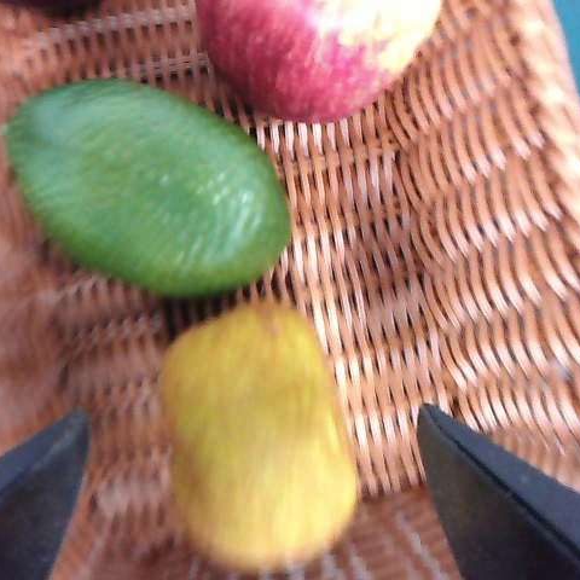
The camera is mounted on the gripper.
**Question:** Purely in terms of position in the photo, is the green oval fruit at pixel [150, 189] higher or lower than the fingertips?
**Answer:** Higher

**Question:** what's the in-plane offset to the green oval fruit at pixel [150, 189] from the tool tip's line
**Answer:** Left: 28 millimeters, up: 46 millimeters

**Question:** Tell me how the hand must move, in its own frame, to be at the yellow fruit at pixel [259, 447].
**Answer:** Left: 0 millimeters, down: 16 millimeters, forward: 13 millimeters

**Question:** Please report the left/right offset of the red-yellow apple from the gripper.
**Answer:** Right: 14 millimeters

